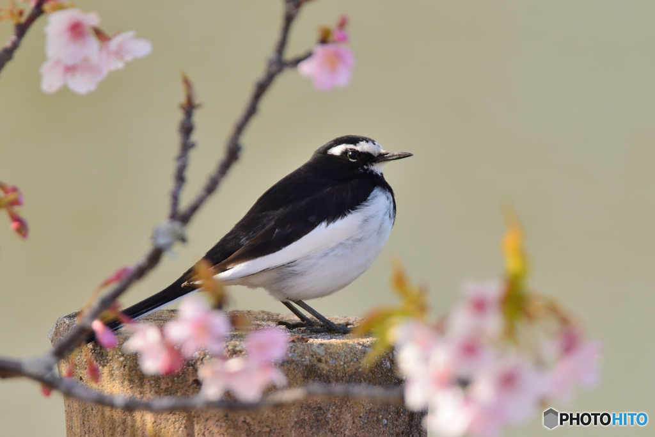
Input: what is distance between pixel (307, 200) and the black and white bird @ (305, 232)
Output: My estimate is 2.1 centimeters.
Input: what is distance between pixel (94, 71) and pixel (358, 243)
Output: My estimate is 19.5 centimeters.
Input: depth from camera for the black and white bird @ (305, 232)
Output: 48.7 centimeters from the camera.
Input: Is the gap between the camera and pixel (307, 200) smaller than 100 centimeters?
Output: Yes.
